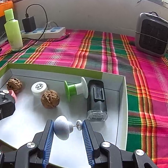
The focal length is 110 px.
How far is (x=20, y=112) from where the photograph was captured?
6.24 inches

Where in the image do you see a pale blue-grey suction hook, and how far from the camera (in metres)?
(62, 128), 0.101 metres

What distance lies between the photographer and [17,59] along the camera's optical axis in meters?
0.28

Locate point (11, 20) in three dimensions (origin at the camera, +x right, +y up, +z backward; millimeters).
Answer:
(-221, 216, -273)

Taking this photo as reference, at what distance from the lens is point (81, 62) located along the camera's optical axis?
0.27 meters

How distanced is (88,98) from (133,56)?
21.7 centimetres

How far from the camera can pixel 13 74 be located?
0.23 m

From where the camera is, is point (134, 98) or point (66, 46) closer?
point (134, 98)

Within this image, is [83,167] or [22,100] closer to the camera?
[83,167]

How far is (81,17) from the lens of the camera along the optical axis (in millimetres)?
501

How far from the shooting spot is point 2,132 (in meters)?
0.13

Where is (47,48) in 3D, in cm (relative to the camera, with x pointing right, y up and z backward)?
(-10.4, 10.7, -31.4)

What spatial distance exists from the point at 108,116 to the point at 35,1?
2.113 feet

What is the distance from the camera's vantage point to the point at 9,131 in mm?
132

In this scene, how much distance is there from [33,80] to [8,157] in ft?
0.59

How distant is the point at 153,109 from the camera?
17.3cm

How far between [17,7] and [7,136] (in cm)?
69.1

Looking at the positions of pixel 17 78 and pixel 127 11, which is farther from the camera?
pixel 127 11
